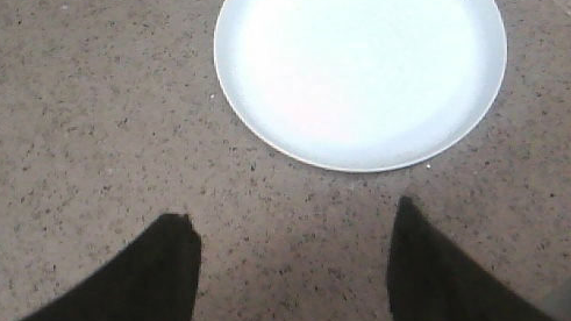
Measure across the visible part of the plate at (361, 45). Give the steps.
Real size ≈ 18.3 cm
Opposite edges: (214, 48), (505, 48)
Size in pixels = 505 - 214 = 291 px
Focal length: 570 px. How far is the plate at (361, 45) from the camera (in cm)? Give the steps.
Distance from the camera = focal length × real size / size in pixels = 570 × 18.3 / 291 = 35.8 cm
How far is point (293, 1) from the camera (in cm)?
39.8
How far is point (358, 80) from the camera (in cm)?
36.9
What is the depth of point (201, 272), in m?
0.326
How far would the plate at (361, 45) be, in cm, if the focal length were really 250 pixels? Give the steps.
Distance from the camera = focal length × real size / size in pixels = 250 × 18.3 / 291 = 15.7 cm
